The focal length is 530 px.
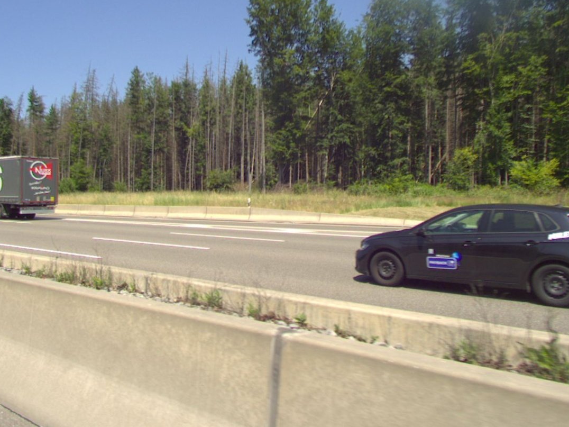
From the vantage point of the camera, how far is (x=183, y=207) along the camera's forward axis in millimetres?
41716

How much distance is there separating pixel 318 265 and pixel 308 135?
53.6 metres

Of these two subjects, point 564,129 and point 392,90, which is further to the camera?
point 392,90

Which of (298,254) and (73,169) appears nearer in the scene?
(298,254)

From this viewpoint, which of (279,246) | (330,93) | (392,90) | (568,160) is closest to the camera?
(279,246)

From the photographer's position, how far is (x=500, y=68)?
52.9 metres

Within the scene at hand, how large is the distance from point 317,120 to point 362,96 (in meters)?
15.4

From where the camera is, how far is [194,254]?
1415cm

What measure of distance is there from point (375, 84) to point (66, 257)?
4911 cm

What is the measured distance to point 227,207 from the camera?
130 ft

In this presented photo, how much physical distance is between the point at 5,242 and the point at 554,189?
147 feet

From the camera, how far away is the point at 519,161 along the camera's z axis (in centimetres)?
5586

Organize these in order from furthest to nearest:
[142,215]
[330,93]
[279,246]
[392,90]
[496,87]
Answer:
1. [330,93]
2. [392,90]
3. [496,87]
4. [142,215]
5. [279,246]

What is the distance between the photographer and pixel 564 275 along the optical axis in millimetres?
7790

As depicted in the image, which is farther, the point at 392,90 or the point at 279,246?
the point at 392,90

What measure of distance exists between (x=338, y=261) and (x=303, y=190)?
41597 millimetres

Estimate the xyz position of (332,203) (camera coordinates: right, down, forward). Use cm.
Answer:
(323, -65, 3704)

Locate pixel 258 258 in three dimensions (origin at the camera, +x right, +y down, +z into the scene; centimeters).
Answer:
(-68, 111, 1343)

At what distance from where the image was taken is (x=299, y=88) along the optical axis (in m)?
66.3

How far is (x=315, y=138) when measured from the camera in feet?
228

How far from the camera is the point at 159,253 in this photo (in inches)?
567

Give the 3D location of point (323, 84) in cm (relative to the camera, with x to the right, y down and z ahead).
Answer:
(514, -1689, 7134)

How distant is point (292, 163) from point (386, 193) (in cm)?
1969
